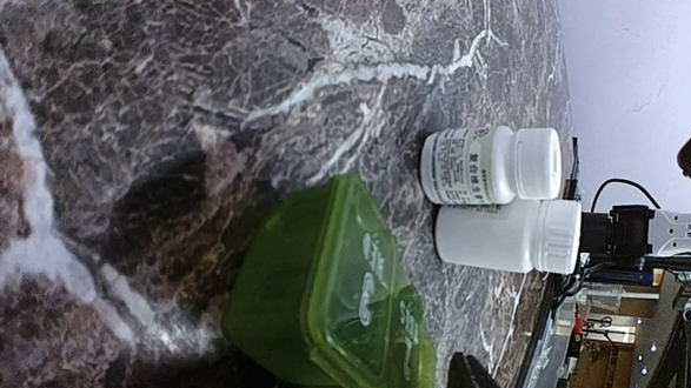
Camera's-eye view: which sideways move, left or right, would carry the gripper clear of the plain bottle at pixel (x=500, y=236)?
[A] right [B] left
[B] left
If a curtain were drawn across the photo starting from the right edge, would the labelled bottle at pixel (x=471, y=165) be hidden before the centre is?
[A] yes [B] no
[A] yes
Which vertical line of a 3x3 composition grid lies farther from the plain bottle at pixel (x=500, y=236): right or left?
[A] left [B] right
[A] left
